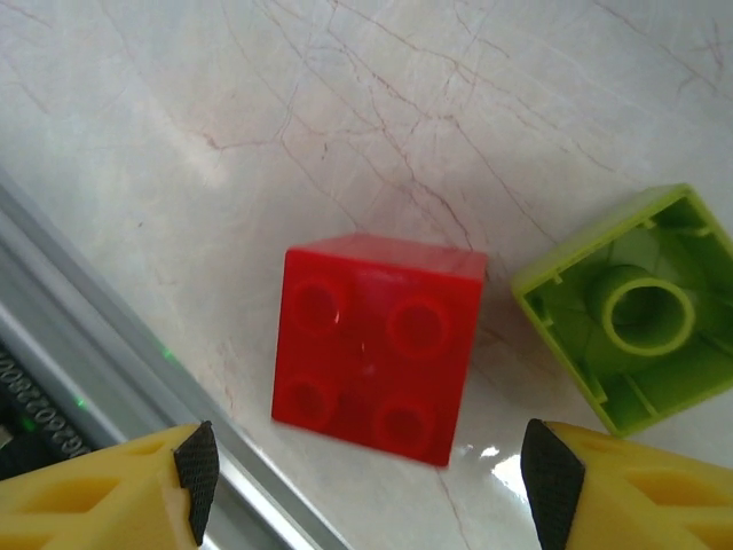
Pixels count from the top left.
> to avoid bumping into the upturned lime brick at x=636, y=309, should the gripper go left or right?
Left
> Considering the location of the upturned lime brick at x=636, y=309, what displacement along the camera's left/right, up/down and forward/back would the red two-by-two brick at x=378, y=344 need to reach it? (in centimeters)
Right: 5.3 centimetres, up: 0.4 centimetres and forward: 2.1 centimetres
